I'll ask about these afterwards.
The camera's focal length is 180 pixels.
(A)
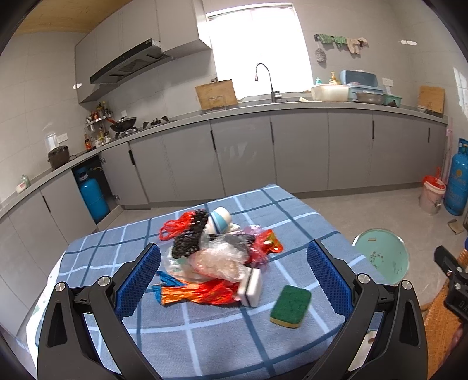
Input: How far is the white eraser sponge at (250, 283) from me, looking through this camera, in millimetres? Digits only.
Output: 264
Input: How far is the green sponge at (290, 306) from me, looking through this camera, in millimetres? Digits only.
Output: 234
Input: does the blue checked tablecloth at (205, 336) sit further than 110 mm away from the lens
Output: yes
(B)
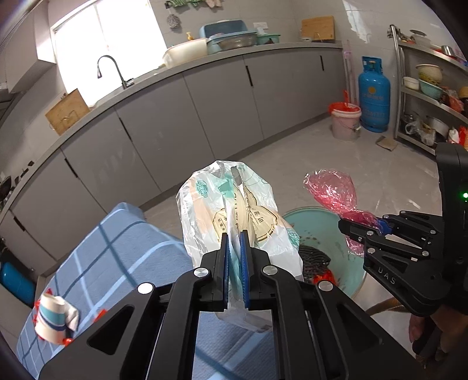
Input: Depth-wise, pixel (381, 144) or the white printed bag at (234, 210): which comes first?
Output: white printed bag at (234, 210)
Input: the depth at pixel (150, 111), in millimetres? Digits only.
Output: 860
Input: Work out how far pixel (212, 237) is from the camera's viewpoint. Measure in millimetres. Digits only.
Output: 129
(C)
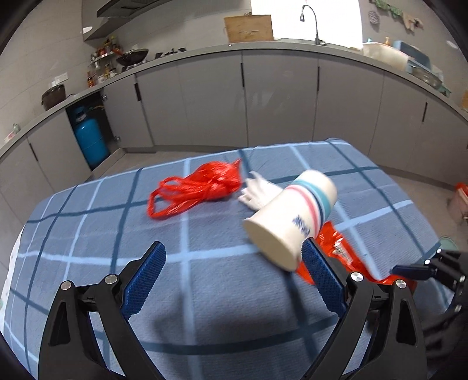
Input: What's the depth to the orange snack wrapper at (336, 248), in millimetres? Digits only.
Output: 167
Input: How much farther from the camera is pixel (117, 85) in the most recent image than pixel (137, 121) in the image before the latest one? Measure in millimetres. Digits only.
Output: 215
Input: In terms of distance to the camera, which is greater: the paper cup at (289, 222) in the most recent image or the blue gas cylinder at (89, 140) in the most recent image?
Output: blue gas cylinder
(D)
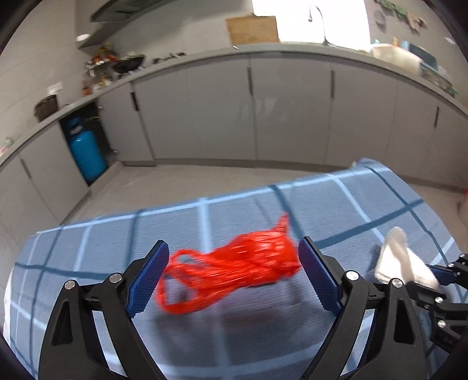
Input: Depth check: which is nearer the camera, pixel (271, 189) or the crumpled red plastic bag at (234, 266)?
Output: crumpled red plastic bag at (234, 266)
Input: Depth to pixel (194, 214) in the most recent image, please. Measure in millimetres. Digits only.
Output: 235
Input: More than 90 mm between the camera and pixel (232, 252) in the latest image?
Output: yes
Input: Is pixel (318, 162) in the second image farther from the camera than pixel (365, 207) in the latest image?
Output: yes
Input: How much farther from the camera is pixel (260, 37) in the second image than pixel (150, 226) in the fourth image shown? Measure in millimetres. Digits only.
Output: 802
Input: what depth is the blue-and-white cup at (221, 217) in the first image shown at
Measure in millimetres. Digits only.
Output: 433
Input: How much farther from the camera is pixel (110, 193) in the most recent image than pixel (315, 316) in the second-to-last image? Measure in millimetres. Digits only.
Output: 1091
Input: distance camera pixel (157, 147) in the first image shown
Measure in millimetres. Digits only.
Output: 1399
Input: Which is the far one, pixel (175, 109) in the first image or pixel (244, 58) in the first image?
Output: pixel (175, 109) in the first image
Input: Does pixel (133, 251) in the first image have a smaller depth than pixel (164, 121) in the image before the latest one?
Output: yes
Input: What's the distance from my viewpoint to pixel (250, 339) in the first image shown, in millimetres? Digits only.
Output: 214
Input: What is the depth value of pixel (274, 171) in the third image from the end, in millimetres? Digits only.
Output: 1129
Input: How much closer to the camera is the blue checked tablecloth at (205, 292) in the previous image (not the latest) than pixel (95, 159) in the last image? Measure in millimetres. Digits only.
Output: 1088
